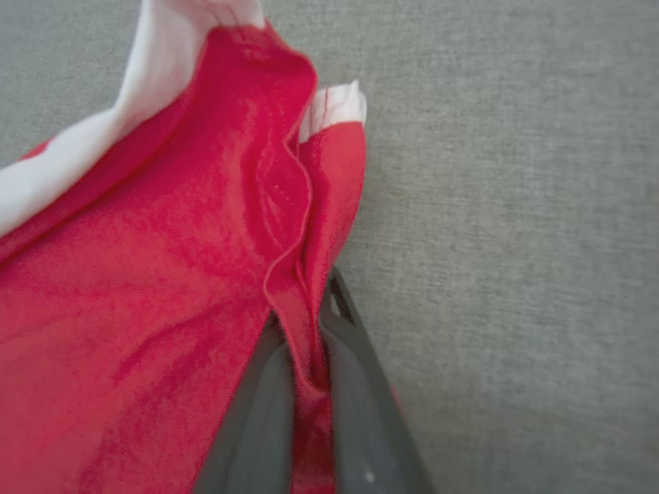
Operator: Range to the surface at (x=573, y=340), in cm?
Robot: 10.2 centimetres
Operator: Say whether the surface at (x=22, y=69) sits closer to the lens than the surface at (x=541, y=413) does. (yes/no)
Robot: No
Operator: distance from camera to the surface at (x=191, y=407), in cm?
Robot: 10.8 centimetres
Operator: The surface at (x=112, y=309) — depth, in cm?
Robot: 11.9 centimetres
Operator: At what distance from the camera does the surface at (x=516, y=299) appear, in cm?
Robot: 10.5 centimetres
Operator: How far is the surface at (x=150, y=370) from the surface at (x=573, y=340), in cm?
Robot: 13.3 centimetres
